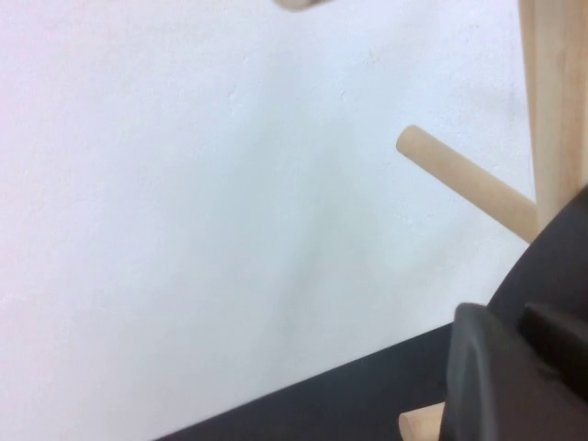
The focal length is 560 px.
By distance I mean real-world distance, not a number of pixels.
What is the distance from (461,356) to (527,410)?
0.113 ft

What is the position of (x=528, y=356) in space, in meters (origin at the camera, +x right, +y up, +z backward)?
(0.037, -0.021, -0.089)

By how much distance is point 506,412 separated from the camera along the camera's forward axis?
72 millimetres

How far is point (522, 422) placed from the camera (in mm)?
69

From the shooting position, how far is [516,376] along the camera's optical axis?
0.08m

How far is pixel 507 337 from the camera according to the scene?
0.10 meters

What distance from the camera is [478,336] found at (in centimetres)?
9.7

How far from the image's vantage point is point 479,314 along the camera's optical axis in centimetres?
10.7

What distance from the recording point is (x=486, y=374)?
8.4 centimetres

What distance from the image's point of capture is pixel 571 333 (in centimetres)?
9.6

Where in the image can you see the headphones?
[562,248]

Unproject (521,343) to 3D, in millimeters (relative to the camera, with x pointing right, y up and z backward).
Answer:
(38, -20, -95)
